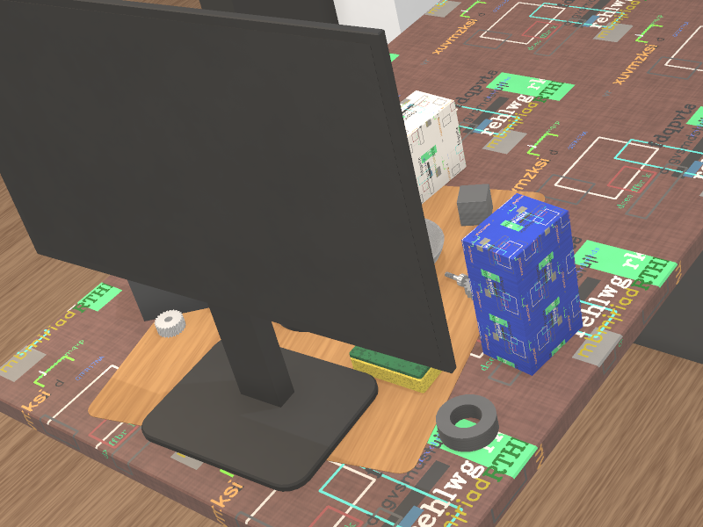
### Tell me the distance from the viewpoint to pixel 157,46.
about 0.987m

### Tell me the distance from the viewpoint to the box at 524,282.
about 1.166m

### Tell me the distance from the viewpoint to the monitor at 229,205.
about 1.069m

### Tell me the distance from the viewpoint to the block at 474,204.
about 1.435m

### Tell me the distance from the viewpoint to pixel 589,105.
about 1.614m

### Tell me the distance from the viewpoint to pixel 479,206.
about 1.436m

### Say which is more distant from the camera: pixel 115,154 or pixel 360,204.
pixel 115,154

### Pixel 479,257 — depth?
about 1.178m

